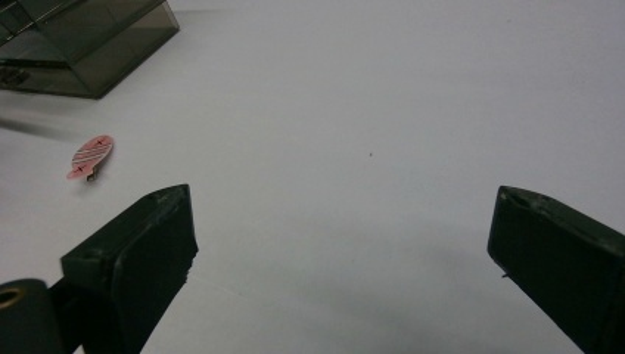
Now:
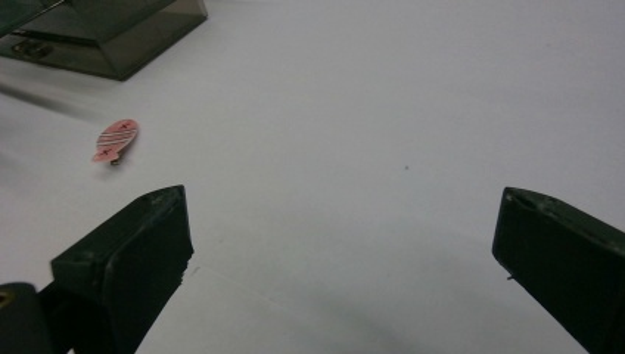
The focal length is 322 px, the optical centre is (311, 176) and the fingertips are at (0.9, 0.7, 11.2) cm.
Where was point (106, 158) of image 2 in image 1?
[81, 174]
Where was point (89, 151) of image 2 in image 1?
[64, 169]
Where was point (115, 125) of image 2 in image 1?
[90, 142]
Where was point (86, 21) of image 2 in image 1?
[55, 44]
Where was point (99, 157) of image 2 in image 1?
[74, 173]
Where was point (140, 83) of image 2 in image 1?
[115, 99]
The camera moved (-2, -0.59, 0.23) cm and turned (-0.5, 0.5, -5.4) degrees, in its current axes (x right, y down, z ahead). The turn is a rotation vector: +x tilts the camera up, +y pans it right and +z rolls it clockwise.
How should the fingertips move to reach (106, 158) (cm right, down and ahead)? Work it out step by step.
Same point in image 1: (81, 174)
Lens distortion: small
Corrected for the turn = (81, 174) rotated by (0.5, -0.5, 5.4) degrees = (78, 149)
Shift in x = 78 - 106 = -28 px
Pixels from centre = 78 - 311 = -233 px
Depth = (focal length * move right - pixels from centre * move ahead) / shift = (322 * (-2) - (-233) * 0.23) / (-28) = (-644 - (-53.59)) / (-28) = -590.41 / (-28) = 21.1 cm
Right of the camera ≈ -13.6 cm
Down from the camera ≈ -1.2 cm
Offset = (right, down, depth) - fingertips = (-13.6, -1.2, 21.1) - (0.9, 0.7, 11.2) = (-14.5, -1.9, 9.9) cm
Would the fingertips close on that exact spot? no
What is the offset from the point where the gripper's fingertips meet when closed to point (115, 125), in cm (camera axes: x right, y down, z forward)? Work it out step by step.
Same point in image 1: (90, 142)
Lens distortion: small
Corrected for the turn = (90, 142) rotated by (0.5, -0.5, 5.4) degrees = (90, 118)
Shift in x = 90 - 115 = -25 px
Pixels from centre = 90 - 311 = -221 px
Depth = (focal length * move right - pixels from centre * move ahead) / shift = (322 * (-2) - (-221) * 0.23) / (-25) = (-644 - (-50.83)) / (-25) = -593.17 / (-25) = 23.7 cm
Right of the camera ≈ -14.6 cm
Down from the camera ≈ -3.8 cm
Offset = (right, down, depth) - fingertips = (-14.6, -3.8, 23.7) - (0.9, 0.7, 11.2) = (-15.5, -4.5, 12.5) cm
Would the fingertips close on that exact spot? no
